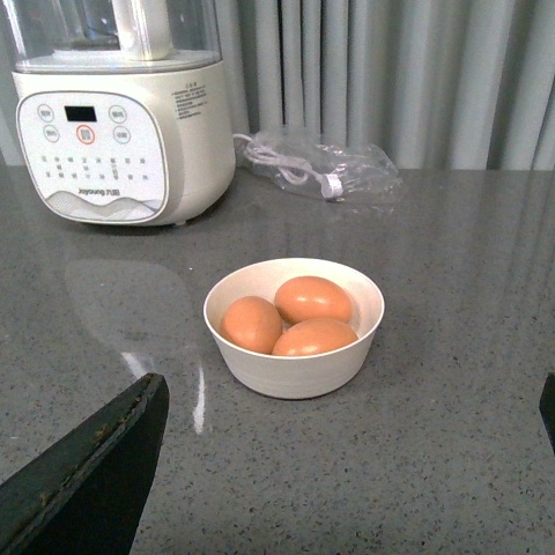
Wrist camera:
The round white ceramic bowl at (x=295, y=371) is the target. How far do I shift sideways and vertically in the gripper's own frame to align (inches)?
left 0.6 inches, then down 4.4 inches
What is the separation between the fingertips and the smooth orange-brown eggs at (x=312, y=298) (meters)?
about 0.224 meters
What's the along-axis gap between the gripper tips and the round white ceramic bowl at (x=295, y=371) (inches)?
about 5.2 inches
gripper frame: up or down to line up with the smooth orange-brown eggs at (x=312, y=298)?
down
